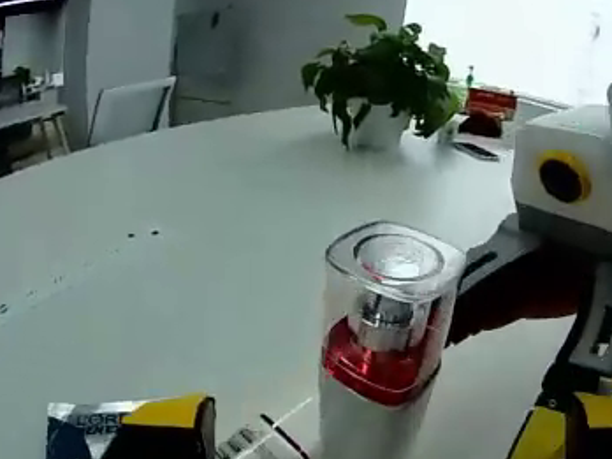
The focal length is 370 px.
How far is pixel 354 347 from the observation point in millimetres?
115

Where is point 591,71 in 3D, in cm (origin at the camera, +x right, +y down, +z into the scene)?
(160.6, -96.4, 154.5)

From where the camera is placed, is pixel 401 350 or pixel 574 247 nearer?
pixel 401 350

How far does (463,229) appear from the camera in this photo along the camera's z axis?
0.506 m

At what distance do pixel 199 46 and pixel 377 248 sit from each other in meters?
3.804

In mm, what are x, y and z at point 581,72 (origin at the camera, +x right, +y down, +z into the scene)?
(1554, -955, 1592)

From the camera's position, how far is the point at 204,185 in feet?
2.042

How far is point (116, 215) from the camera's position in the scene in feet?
1.677

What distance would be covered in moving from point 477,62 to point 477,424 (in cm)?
232.2

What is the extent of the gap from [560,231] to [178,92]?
13.404ft

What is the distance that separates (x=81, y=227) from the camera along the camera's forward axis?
472 mm

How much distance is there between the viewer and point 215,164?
0.733 m

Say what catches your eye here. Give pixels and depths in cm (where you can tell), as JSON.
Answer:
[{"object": "sachet", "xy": [87, 431]}, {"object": "white table", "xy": [87, 254], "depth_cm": 41.3}]

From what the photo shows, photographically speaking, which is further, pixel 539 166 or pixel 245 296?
pixel 245 296

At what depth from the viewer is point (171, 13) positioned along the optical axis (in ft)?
7.988

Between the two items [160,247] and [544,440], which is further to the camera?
[160,247]

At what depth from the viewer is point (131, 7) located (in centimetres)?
213.3

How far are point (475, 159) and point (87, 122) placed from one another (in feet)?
8.403
